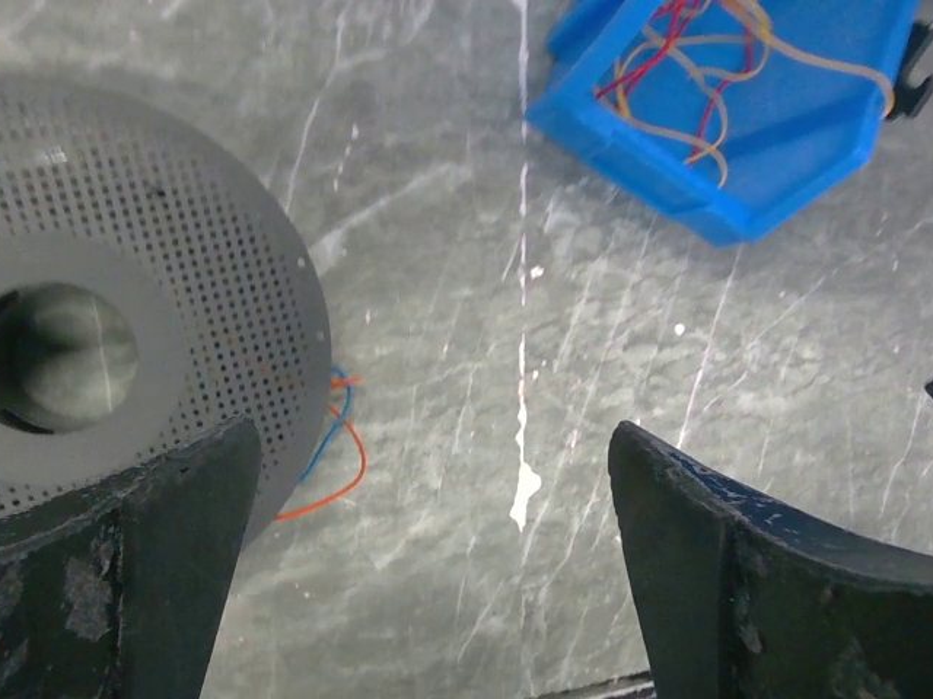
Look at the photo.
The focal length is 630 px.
**Question:** If the perforated disc at (x=40, y=200) stays put, which way does the blue bin at (x=805, y=108) go to reach it, right or left?
**Answer:** Left

**Question:** Measured from the camera, is the blue bin at (x=805, y=108) farther or closer than the perforated disc at (x=40, y=200)?
**Answer:** Farther

